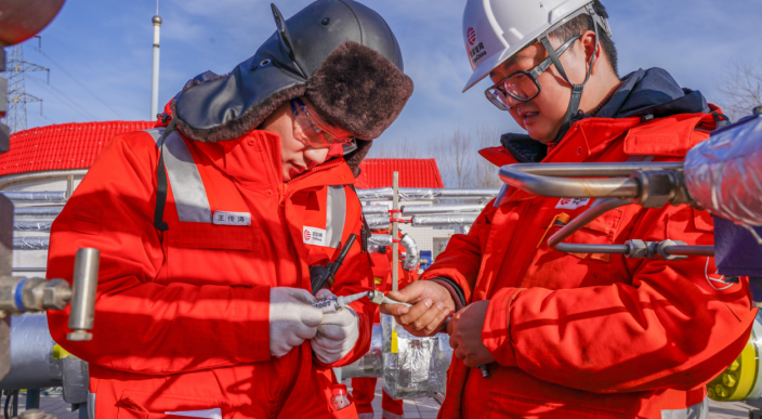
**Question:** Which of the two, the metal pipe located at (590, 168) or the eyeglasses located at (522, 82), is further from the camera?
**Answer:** eyeglasses

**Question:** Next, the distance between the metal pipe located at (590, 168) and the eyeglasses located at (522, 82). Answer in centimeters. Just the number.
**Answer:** 65

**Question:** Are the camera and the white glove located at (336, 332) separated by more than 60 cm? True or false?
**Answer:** True.

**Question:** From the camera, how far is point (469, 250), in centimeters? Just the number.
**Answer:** 121

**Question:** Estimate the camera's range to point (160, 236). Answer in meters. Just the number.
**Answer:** 0.94

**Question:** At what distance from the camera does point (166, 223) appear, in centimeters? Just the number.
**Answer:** 92

